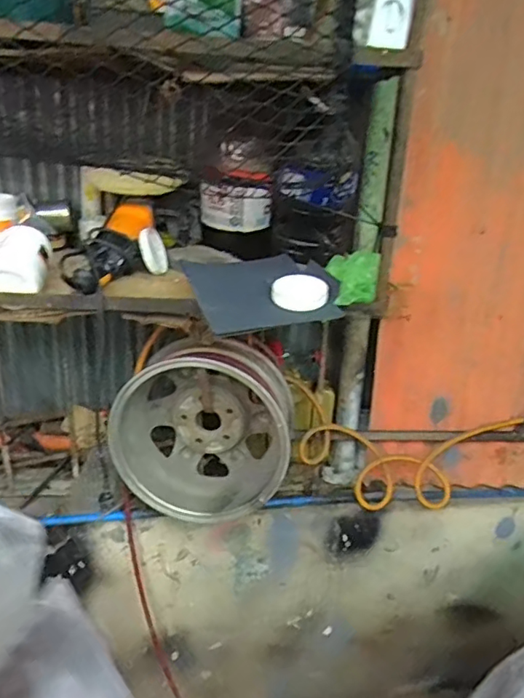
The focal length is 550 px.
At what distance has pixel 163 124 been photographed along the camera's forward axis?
2.909 feet

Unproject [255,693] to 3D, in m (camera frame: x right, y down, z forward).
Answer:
(-0.019, 0.949, 1.516)

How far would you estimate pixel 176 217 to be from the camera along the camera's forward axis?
122.7 cm

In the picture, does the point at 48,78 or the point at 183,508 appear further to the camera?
the point at 183,508

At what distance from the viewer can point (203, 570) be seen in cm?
139.1

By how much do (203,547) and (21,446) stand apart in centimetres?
57.0

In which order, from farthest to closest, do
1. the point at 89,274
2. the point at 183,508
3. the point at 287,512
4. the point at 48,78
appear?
the point at 287,512 > the point at 183,508 > the point at 89,274 > the point at 48,78

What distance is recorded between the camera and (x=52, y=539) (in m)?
1.309

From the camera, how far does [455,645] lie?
158.7cm

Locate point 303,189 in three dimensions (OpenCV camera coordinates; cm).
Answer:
(8.4, -32.2, 110.9)

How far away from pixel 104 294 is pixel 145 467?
0.437m

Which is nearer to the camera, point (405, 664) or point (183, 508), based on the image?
point (183, 508)

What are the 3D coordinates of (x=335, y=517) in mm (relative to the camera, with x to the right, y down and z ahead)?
(187, 427, 1393)

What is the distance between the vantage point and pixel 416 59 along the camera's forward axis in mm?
876

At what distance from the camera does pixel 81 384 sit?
4.942 feet

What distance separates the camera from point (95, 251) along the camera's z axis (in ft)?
3.391

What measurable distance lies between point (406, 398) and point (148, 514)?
704 mm

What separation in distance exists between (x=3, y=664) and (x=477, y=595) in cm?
162.8

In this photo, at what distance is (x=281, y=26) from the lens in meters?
0.853

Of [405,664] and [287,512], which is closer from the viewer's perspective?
[287,512]

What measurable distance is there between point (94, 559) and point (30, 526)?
1.261 meters

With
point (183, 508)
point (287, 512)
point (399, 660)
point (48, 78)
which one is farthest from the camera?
point (399, 660)

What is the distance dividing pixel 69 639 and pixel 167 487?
1082 mm
